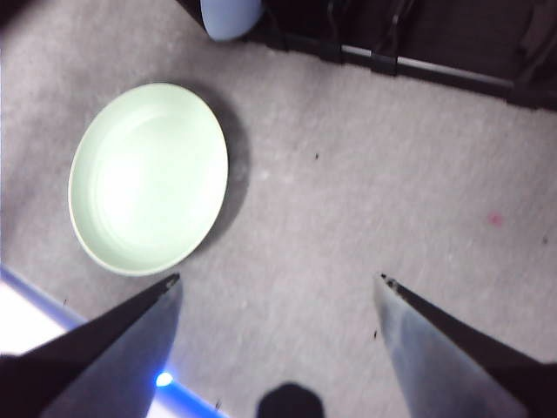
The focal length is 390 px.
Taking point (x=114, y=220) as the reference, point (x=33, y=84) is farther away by 83 mm.
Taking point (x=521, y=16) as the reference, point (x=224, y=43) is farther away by 108 mm.
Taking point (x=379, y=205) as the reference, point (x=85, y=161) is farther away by 99 mm.
